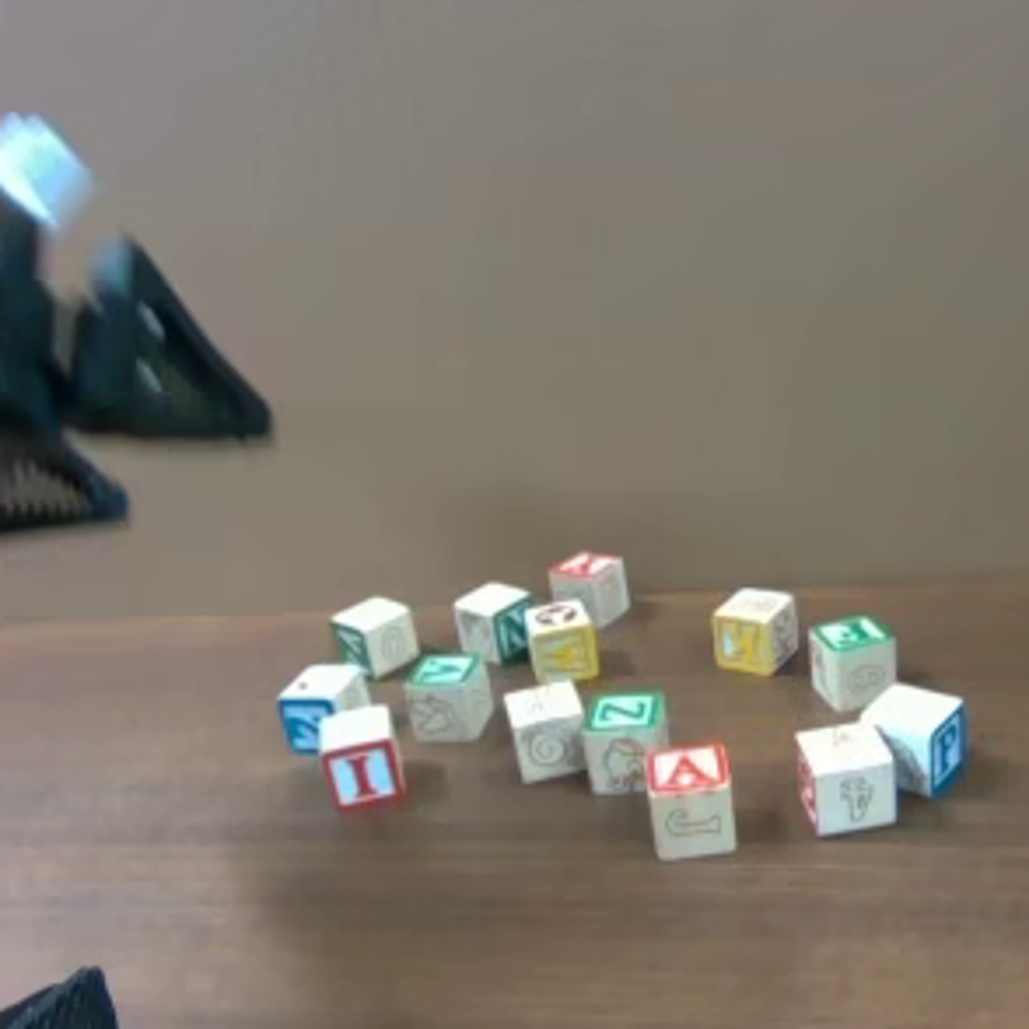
To get the plain whitish cube seen at [852, 792] over to the green-faced cube seen at [624, 719], would it have to go right or left in the image?
a: left
b: right
a
The gripper's maximum opening is 3 inches. Is the plain whitish cube seen at [852, 792] narrow enough to go between the fingers?
a: No
b: Yes
b
Someone wants to drag the stray cube seen at [911, 715] to the green-faced cube seen at [624, 719]. Do they drag it right or left in the picture?
a: right
b: left
b
